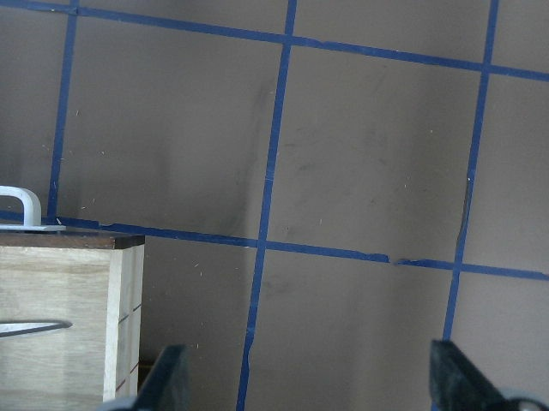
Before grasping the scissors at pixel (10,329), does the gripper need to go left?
Yes

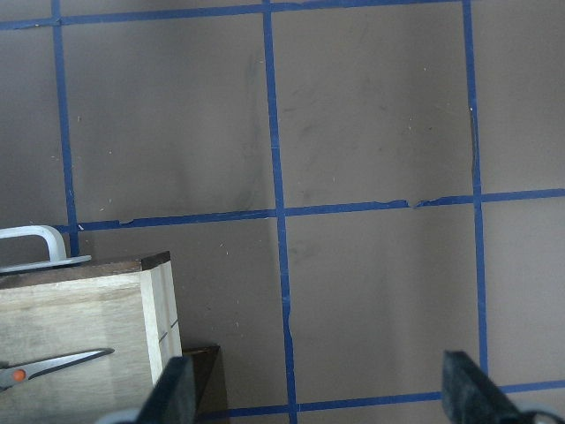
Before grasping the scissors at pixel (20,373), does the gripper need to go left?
Yes

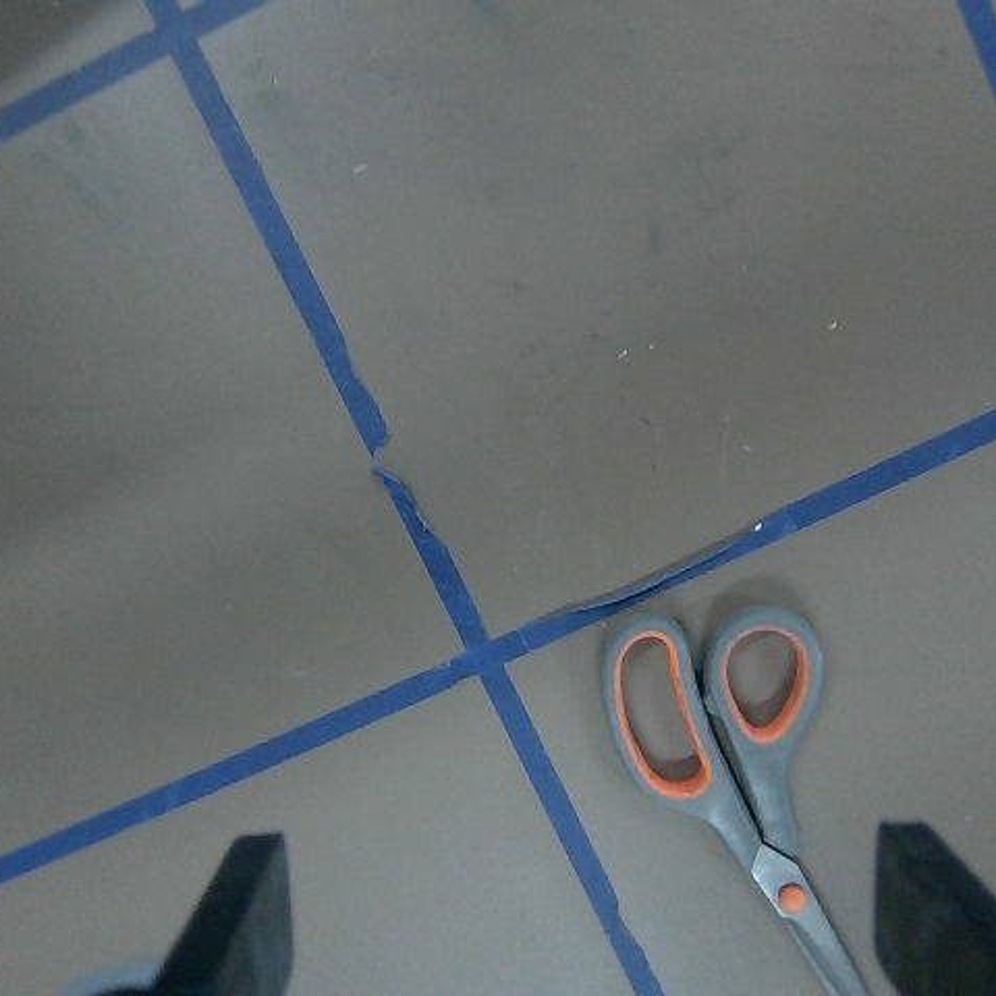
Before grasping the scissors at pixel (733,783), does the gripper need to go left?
No

